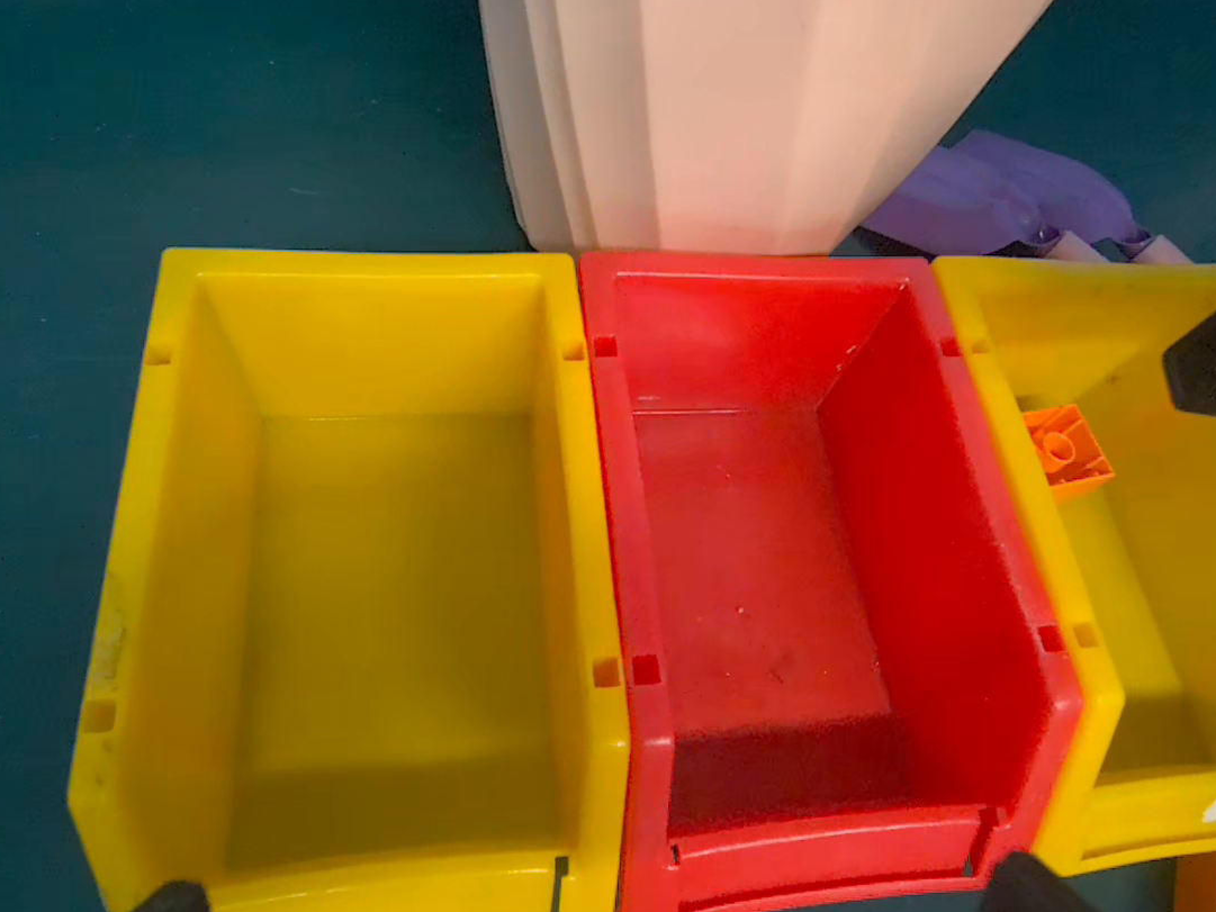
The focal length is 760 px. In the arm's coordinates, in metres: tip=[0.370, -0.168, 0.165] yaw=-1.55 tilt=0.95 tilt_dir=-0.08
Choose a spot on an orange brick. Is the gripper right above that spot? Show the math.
Orange brick: at (1069, 450)
Going straight down, the gripper lands at: (516, 887)
Error right in the image ≈ 0.211 m
Error up in the image ≈ 0.137 m
Image right, in the arm's axes = (cos(yaw), sin(yaw)) = (cos(-1.55), sin(-1.55)) = (0.021, -1.000)
Image up, in the arm's axes = (-sin(yaw), cos(yaw)) = (1.000, 0.021)
Move = error right × image right + error up × image up = 0.211 × (0.021, -1.000) + 0.137 × (1.000, 0.021) = (0.141, -0.208) m
Target = tip + move = (0.370, -0.168) + (0.141, -0.208) = (0.511, -0.376) m
Length of the move = √(0.141² + (-0.208)²) = 0.251 m
Lined up (within 0.02 m)? 0.251 ≥ 0.02, so no
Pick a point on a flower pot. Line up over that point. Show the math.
Flower pot: at (748, 23)
Going straight down, the gripper lands at: (516, 887)
Error right in the image ≈ 0.045 m
Error up in the image ≈ 0.177 m
Image right, in the arm's axes = (cos(yaw), sin(yaw)) = (cos(-1.55), sin(-1.55)) = (0.021, -1.000)
Image up, in the arm's axes = (-sin(yaw), cos(yaw)) = (1.000, 0.021)
Move = error right × image right + error up × image up = 0.045 × (0.021, -1.000) + 0.177 × (1.000, 0.021) = (0.178, -0.041) m
Target = tip + move = (0.370, -0.168) + (0.178, -0.041) = (0.548, -0.209) m
Length of the move = √(0.178² + (-0.041)²) = 0.183 m
Lined up already (within 0.02 m)? 0.183 ≥ 0.02, so no
